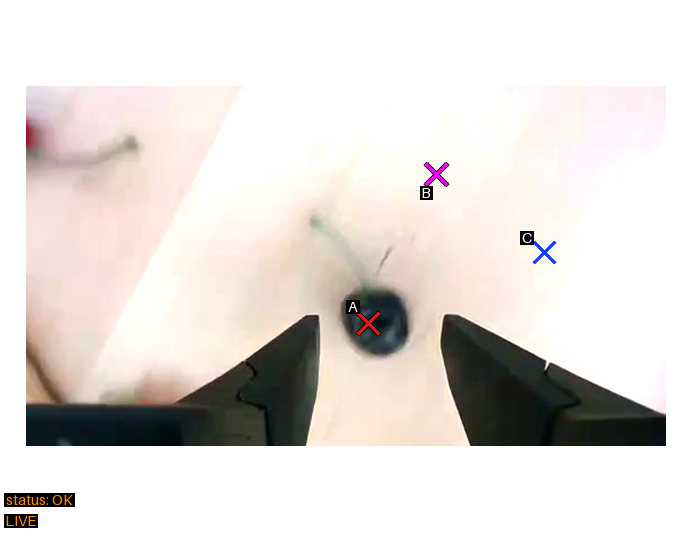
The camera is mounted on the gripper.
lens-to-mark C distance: 14.7 centimeters
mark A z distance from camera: 13.0 centimeters
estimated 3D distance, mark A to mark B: 6.1 centimeters
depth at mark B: 13.8 centimeters
